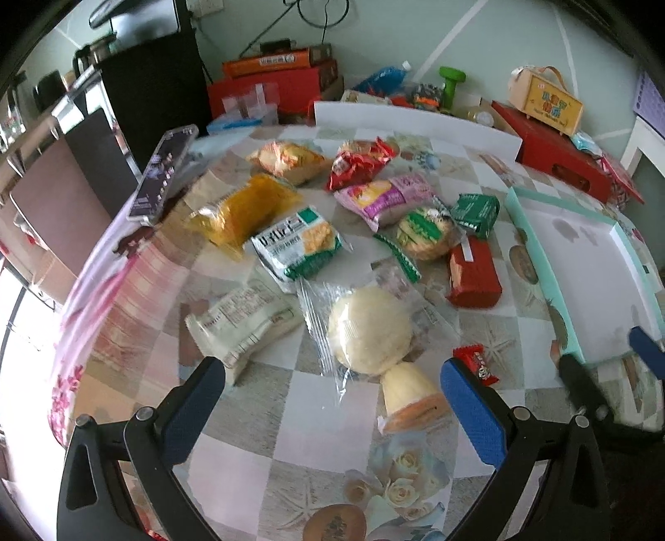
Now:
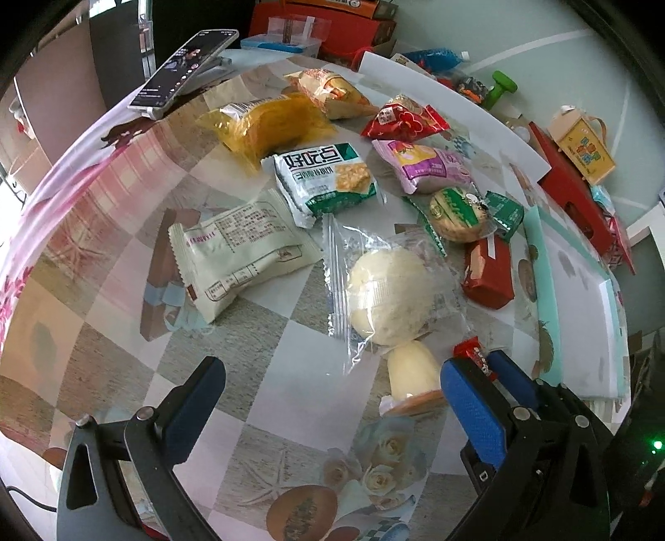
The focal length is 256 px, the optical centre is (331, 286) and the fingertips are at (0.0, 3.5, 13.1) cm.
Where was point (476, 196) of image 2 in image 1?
[437, 209]
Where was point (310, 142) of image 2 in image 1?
[282, 213]
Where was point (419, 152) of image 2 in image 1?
[374, 190]
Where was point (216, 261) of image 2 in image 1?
[224, 338]
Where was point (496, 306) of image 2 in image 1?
[489, 304]
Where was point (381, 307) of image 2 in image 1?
[351, 344]
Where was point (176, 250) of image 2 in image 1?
[194, 335]
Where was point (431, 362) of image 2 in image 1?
[416, 378]
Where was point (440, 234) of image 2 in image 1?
[413, 258]
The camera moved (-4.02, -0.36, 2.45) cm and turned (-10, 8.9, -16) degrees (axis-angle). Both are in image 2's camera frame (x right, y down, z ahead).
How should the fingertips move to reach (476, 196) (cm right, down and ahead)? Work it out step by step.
Match in image 1: (437, 209)
Lens distortion: too large to triangulate
Estimated depth ≈ 17.9 cm
Right of the camera ≈ 12.0 cm
Down from the camera ≈ -7.5 cm
Offset = (right, down, depth) − fingertips = (12.0, -7.5, 17.9) − (0.0, 3.5, 13.1) = (12.0, -11.0, 4.8) cm
Between the fingers? no
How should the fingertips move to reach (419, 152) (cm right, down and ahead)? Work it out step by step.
Match in image 1: (374, 190)
Lens distortion: too large to triangulate
Estimated depth ≈ 18.9 cm
Right of the camera ≈ 7.6 cm
Down from the camera ≈ -11.5 cm
Offset = (right, down, depth) − fingertips = (7.6, -11.5, 18.9) − (0.0, 3.5, 13.1) = (7.6, -15.0, 5.8) cm
Between the fingers? no
